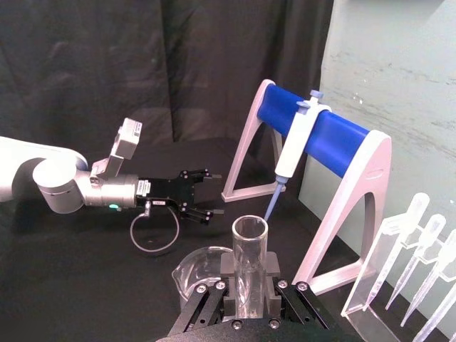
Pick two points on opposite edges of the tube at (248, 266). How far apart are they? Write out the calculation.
True size ≈ 1.5 cm
Opposite edges: (234, 266), (265, 266)
Size in pixels = 265 − 234 = 31 px
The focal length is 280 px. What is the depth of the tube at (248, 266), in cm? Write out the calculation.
Distance = focal length × true size / size in pixels = 280 × 1.5 / 31 = 13.5 cm
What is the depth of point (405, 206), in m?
0.73
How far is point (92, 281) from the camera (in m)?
0.45
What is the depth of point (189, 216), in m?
0.47
